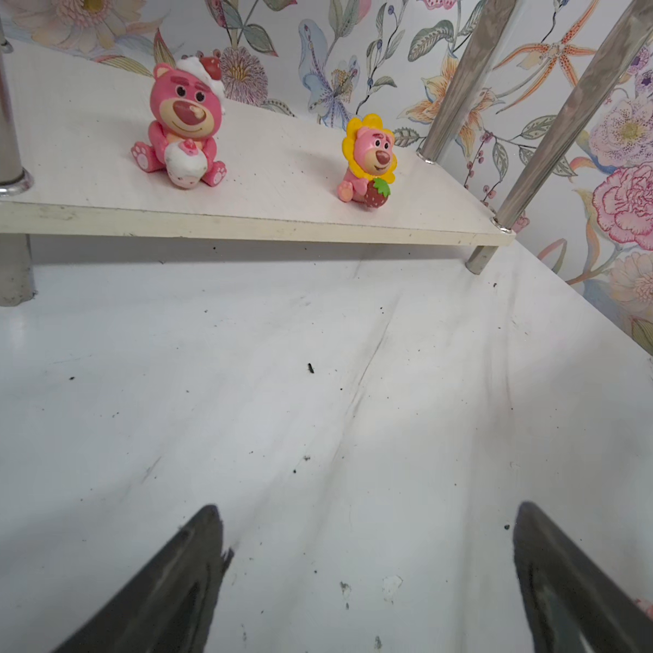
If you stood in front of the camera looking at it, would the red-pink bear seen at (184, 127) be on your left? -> no
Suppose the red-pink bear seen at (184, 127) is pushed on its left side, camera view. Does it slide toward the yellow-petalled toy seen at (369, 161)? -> yes
